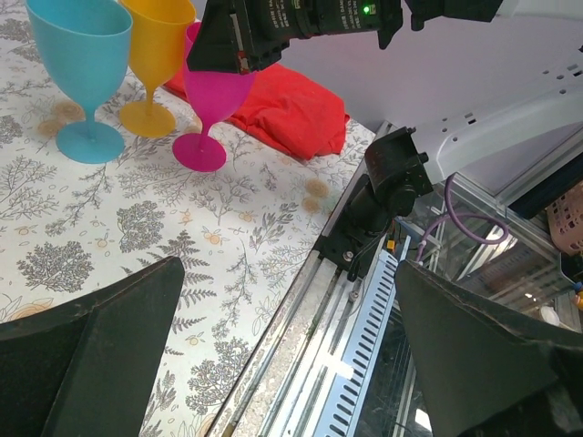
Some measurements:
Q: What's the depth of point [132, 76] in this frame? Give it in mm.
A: 542 millimeters
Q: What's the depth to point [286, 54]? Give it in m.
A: 0.751 meters
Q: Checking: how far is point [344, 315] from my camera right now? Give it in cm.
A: 44.0 centimeters
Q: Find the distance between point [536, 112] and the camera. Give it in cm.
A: 36.5 centimeters
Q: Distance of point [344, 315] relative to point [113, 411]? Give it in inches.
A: 14.5 inches
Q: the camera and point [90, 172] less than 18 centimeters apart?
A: no
